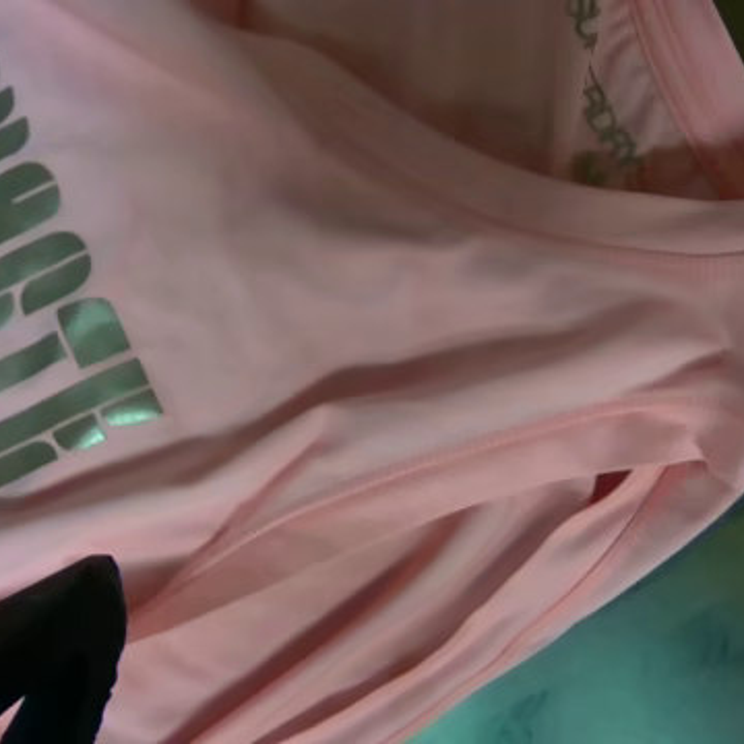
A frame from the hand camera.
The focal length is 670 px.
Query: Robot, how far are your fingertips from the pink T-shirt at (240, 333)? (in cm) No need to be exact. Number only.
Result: 13
